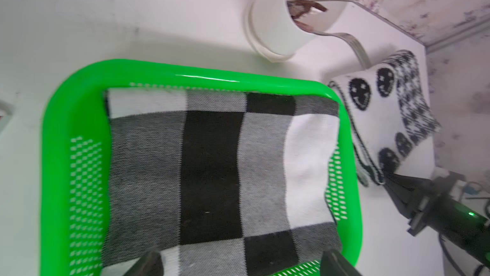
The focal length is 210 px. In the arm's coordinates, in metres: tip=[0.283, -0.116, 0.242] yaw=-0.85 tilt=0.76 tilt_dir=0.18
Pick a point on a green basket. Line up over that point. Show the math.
Green basket: at (76, 138)
Where the gripper would land: (177, 208)
Error right in the picture: about -0.100 m
Error up in the picture: about 0.068 m
Picture right, in the arm's axes = (cos(yaw), sin(yaw)) = (cos(-0.85), sin(-0.85)) = (0.660, -0.751)
Picture up, in the arm's axes = (-sin(yaw), cos(yaw)) = (0.751, 0.660)
Move = error right * picture right + error up * picture up = -0.100 * (0.660, -0.751) + 0.068 * (0.751, 0.660) = (-0.015, 0.120) m
New position = tip + move = (0.283, -0.116) + (-0.015, 0.120) = (0.268, 0.004) m
Length of the move = sqrt((-0.015)^2 + 0.120^2) = 0.121 m
Lined up before the move (within 0.02 m)? 0.121 >= 0.02, so no
